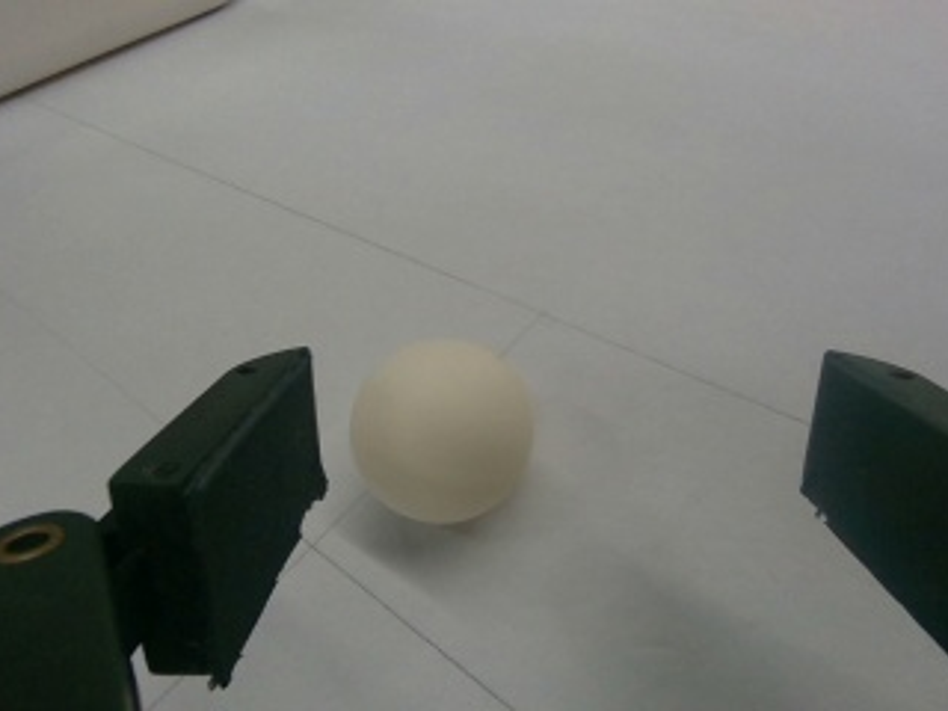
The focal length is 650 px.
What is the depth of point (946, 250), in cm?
19.4
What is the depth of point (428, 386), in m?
0.128
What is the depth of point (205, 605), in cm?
6.5
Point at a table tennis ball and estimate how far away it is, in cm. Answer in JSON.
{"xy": [439, 413], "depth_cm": 12.5}
